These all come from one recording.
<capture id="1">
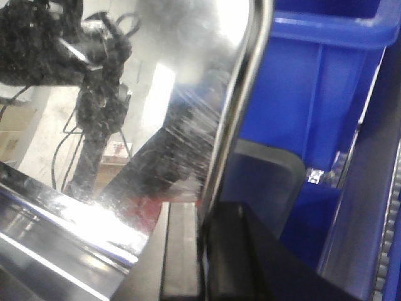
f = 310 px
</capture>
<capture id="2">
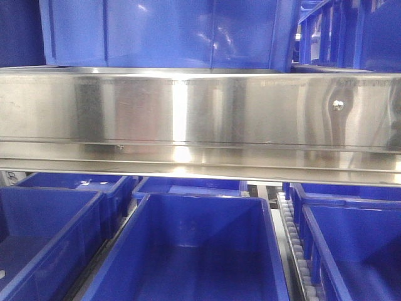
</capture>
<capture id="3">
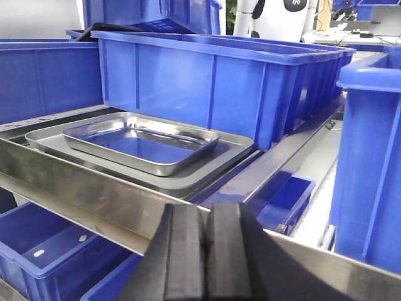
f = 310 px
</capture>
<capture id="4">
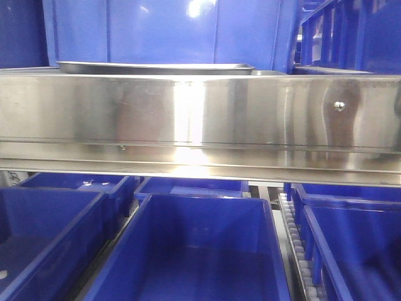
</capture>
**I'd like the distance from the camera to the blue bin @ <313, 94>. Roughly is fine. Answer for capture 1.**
Approx. 27 cm

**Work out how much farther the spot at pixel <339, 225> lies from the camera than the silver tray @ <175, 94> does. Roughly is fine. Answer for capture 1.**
Approx. 10 cm

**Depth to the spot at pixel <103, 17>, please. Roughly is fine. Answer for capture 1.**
Approx. 22 cm

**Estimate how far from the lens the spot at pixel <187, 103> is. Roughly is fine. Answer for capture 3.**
Approx. 61 cm

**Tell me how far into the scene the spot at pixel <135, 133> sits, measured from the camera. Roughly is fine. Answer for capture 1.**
Approx. 23 cm

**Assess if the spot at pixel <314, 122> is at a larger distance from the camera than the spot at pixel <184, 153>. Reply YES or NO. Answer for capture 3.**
YES

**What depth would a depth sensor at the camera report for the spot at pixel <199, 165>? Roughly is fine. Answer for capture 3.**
Approx. 45 cm

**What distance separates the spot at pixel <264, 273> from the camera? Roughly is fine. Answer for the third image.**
Approx. 7 cm

